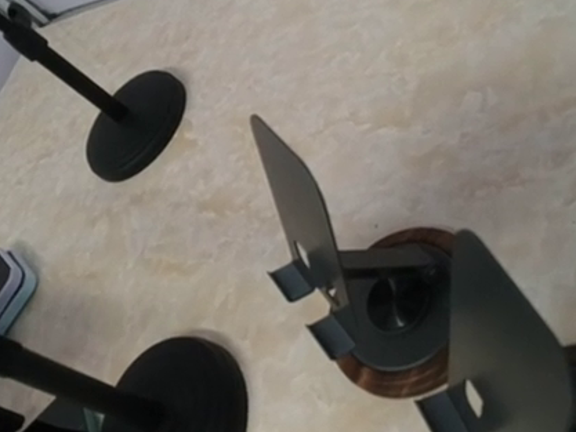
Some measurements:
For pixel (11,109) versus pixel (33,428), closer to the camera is pixel (33,428).
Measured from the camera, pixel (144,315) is 49.6 centimetres away.
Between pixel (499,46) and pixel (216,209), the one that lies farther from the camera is pixel (216,209).
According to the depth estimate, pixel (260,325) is 42.6 centimetres from the camera.
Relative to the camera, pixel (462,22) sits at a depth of 44.5 centimetres.
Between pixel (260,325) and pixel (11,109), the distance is 57.3 centimetres.
